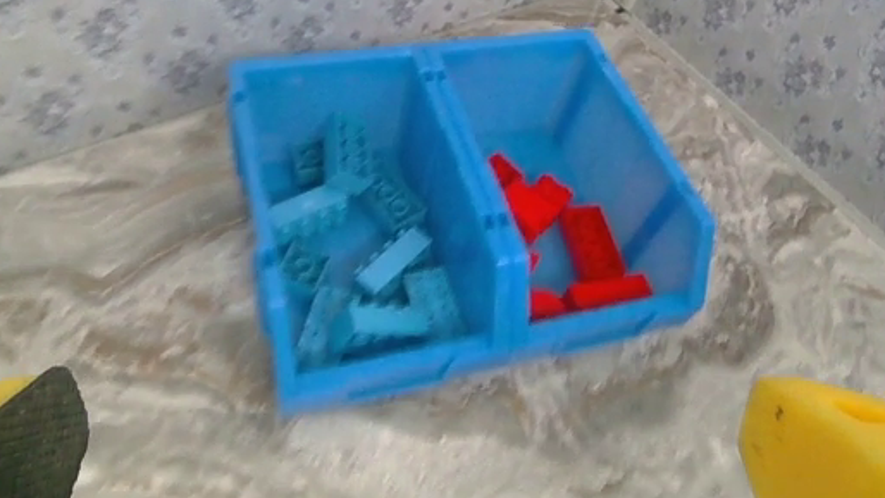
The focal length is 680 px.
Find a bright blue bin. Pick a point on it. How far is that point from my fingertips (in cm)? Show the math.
Where the fingertips would meet: at (405, 415), depth ≈ 9.3 cm
Bright blue bin: at (538, 99), depth ≈ 61.2 cm
Ahead = object depth - fingertip depth = 61.2 - 9.3 = 51.9 cm
Right of the fingertips ≈ 12.7 cm
Down from the fingertips ≈ -9.1 cm
Total distance = √(ahead² + right² + down²) = √(51.9² + 12.7² + (-9.1)²) = 54.2 cm
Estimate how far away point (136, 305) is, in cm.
49.2
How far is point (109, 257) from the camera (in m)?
0.514
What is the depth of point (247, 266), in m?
0.523
